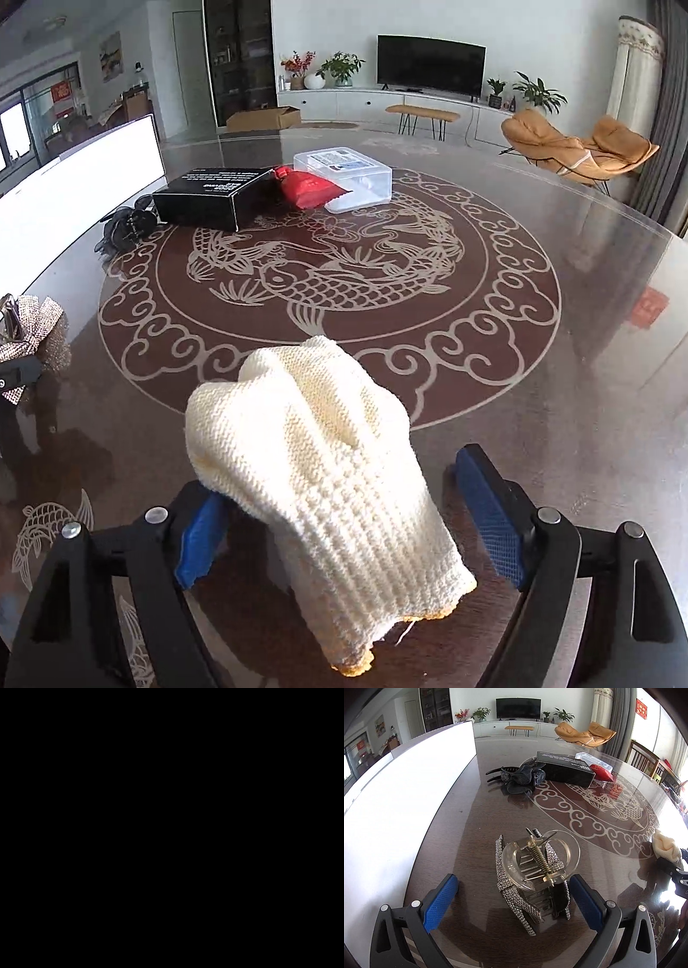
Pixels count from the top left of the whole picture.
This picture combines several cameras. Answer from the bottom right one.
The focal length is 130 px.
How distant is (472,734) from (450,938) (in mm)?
376

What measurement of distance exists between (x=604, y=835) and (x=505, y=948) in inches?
6.61

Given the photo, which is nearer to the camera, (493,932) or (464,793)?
(493,932)

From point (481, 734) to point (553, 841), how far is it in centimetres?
291.9

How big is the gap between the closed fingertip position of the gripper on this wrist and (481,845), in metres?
0.04

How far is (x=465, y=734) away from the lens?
8.08 inches

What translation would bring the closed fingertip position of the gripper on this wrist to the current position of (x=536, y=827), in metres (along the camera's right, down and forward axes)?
(0.028, -0.046, 0.017)

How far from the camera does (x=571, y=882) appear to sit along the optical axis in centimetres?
10.0

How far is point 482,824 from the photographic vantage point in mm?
152

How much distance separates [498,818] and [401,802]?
0.374 feet

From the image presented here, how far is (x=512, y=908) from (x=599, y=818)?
0.16 m

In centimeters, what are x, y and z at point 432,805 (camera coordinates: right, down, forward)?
(-11.1, -4.5, 15.7)

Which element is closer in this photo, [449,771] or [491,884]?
[491,884]

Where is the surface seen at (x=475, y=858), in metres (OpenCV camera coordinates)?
(-0.037, 0.020, 0.127)

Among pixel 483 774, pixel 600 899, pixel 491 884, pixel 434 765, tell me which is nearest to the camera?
pixel 600 899

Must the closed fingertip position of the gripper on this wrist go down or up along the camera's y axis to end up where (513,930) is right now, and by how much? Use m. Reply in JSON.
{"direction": "down", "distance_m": 0.041}

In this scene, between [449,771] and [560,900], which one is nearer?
[560,900]

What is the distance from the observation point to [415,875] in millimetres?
114

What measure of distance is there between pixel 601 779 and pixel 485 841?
0.803 feet

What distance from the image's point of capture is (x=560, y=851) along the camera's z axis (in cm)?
13.0

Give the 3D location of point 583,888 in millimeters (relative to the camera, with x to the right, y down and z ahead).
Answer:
(52, 37, 81)

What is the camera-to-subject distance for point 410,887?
10.5cm

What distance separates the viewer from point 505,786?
0.629 ft

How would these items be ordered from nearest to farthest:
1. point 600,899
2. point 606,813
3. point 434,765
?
point 600,899
point 434,765
point 606,813

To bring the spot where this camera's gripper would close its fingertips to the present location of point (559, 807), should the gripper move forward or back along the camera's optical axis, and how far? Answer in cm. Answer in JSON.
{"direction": "forward", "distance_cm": 3.7}

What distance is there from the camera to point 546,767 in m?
0.18

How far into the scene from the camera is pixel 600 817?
0.522 feet
